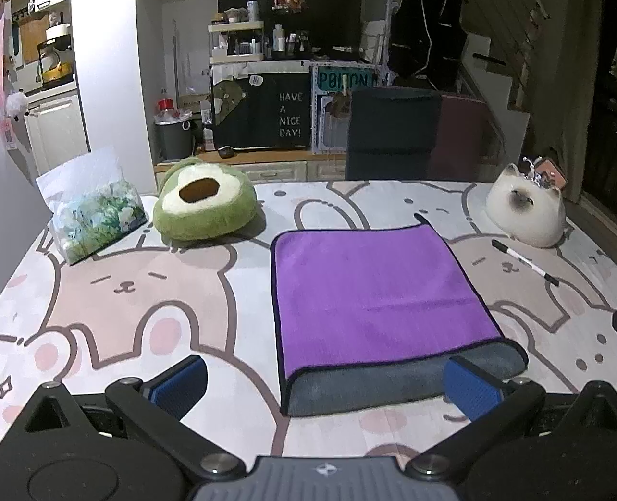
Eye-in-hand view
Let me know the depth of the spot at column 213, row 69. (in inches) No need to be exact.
About 76 inches from the camera.
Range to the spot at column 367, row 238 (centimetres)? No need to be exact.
About 59 centimetres from the camera.
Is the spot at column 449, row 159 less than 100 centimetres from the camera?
No.
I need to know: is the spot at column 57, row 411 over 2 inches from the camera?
Yes.
